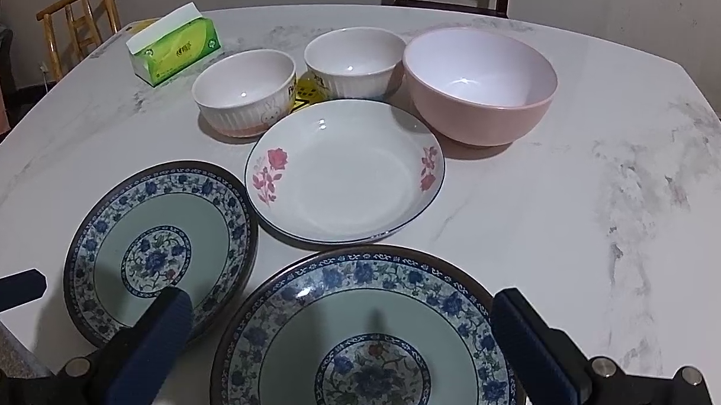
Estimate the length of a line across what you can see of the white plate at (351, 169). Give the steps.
Actual size ≈ 17.0 cm
Opposite edges: (245, 179), (444, 163)
Apparent size = sqrt((444 - 245)^2 + (179 - 163)^2) = 200 px
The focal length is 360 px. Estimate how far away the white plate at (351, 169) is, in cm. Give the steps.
Distance from the camera = focal length * actual size / apparent size = 360 * 17.0 / 200 = 30.6 cm
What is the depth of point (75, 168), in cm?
39.1
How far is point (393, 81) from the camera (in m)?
0.358
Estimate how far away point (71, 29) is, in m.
1.125
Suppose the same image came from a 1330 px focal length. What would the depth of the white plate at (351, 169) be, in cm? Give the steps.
Distance from the camera = focal length * actual size / apparent size = 1330 * 17.0 / 200 = 113.0 cm
